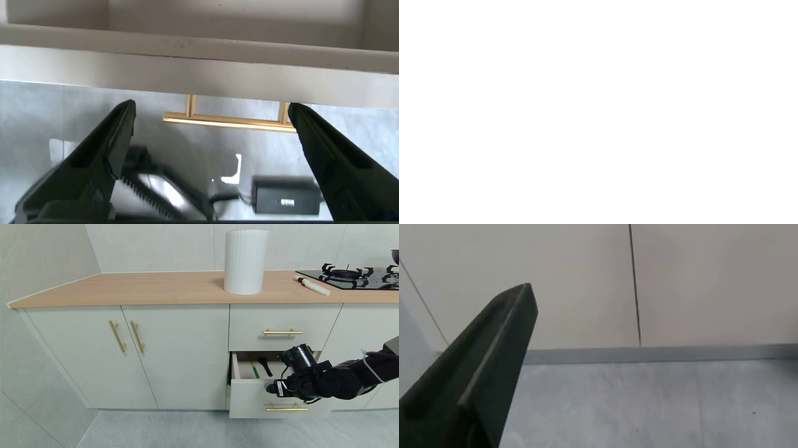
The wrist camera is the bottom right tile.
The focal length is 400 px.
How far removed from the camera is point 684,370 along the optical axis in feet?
3.119

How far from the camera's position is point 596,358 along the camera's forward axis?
1.004 meters

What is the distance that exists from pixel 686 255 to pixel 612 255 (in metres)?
0.130

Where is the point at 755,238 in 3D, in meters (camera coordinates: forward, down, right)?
(0.639, -0.167, 0.268)

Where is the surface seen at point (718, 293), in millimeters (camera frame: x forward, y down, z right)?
(740, -82, 233)

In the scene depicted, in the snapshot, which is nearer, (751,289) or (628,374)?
(751,289)

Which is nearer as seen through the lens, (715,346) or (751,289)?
(751,289)

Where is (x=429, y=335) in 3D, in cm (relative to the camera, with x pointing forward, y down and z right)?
(87.2, -0.3, -34.2)

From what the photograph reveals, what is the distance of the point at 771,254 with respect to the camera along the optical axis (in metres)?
0.659

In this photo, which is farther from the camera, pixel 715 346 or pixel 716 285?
pixel 715 346

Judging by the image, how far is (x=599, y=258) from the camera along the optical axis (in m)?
0.700

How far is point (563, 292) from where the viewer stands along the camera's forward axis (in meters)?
0.766

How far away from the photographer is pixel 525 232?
66.9 cm

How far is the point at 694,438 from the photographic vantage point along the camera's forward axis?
0.839 metres

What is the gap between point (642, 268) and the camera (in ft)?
2.338

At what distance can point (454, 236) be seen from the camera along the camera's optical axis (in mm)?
687

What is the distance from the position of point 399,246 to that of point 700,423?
2.195ft

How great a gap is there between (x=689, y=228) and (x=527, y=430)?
22.15 inches

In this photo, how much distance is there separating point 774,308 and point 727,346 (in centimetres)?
18.6

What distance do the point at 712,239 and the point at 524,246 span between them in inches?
12.65

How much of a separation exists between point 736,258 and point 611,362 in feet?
1.442
